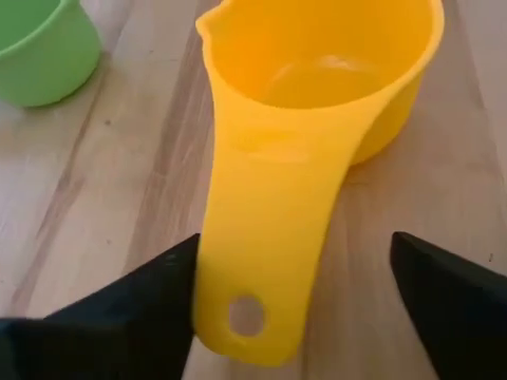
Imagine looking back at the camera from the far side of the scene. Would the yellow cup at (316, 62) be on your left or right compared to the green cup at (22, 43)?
left
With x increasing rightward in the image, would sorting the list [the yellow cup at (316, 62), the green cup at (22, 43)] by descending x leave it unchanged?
yes
